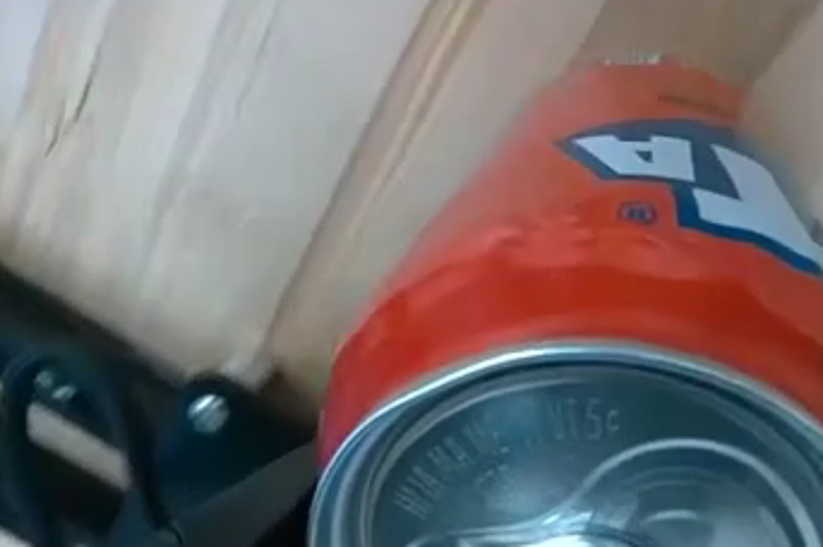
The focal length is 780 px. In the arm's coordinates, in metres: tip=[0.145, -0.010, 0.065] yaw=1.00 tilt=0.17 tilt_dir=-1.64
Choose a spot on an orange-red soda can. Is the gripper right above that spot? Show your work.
Orange-red soda can: at (622, 490)
Where the gripper would land: (599, 466)
Gap right in the picture ≈ 0.004 m
Gap up in the picture ≈ 0.019 m (measured in the arm's xy plane; from this camera angle, the point appears below the landing spot)
Picture right, in the arm's axes = (cos(yaw), sin(yaw)) = (cos(1.00), sin(1.00)) = (0.540, 0.841)
Picture up, in the arm's axes = (-sin(yaw), cos(yaw)) = (-0.841, 0.540)
Move = gap right × picture right + gap up × picture up = 0.004 × (0.540, 0.841) + 0.019 × (-0.841, 0.540) = (-0.014, 0.014) m
Target = tip + move = (0.145, -0.010) + (-0.014, 0.014) = (0.131, 0.004) m
Length of the move = √((-0.014)² + 0.014²) = 0.01980 m
Lined up (within 0.02 m)? 0.01980 < 0.02, so yes
